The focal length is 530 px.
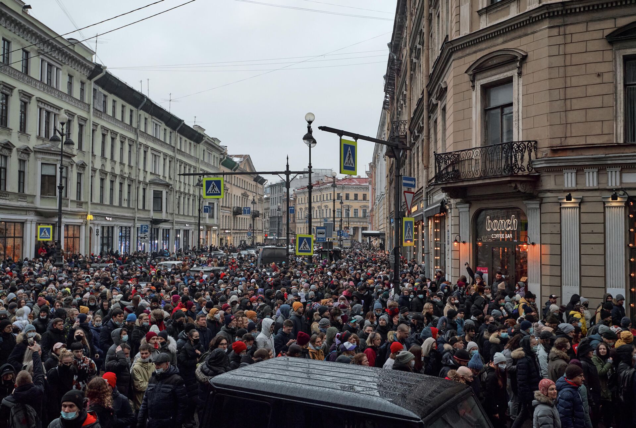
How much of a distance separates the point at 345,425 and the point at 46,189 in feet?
126

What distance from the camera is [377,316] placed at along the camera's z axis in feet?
36.4

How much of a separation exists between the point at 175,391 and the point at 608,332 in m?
6.86

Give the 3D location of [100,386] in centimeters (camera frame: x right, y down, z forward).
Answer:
(-234, 186, 566)

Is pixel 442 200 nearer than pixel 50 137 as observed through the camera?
Yes

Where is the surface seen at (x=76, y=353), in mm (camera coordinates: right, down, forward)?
(-3290, 1901, 7168)

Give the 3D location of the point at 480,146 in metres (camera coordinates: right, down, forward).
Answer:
(5.53, -2.31, 17.89)

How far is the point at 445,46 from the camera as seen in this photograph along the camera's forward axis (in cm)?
1920

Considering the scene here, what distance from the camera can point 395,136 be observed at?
3178 cm

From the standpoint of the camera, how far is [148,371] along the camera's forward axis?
24.8 feet

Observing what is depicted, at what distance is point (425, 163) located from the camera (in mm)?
25750

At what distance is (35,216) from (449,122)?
29.3 m

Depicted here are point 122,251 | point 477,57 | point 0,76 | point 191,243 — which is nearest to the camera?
point 477,57

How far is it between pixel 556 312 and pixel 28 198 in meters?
34.4

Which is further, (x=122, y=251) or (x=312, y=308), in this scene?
(x=122, y=251)

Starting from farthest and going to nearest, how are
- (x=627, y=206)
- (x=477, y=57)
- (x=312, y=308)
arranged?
(x=477, y=57) → (x=627, y=206) → (x=312, y=308)

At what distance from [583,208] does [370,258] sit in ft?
80.2

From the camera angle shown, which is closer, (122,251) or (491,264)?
(491,264)

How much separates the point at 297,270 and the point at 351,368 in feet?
67.9

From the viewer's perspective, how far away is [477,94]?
712 inches

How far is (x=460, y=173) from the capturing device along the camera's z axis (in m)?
18.1

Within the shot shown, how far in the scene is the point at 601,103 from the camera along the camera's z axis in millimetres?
15422

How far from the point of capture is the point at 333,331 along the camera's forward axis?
980 cm
